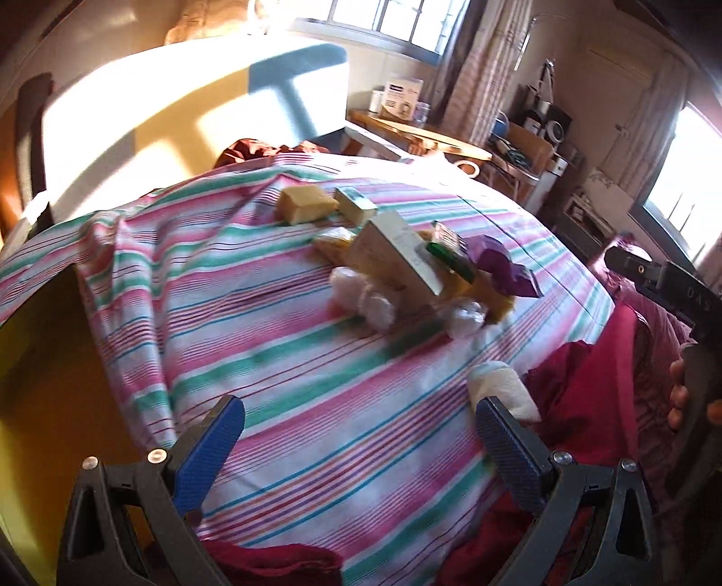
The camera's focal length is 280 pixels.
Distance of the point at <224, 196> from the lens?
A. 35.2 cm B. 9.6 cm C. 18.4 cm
A
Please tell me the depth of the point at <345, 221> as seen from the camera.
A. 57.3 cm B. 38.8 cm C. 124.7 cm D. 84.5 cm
B
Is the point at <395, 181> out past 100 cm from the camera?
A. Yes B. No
B
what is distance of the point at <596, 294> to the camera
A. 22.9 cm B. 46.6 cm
B
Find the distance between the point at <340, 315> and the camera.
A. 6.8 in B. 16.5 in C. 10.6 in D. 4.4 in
C
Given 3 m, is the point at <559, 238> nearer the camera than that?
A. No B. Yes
B
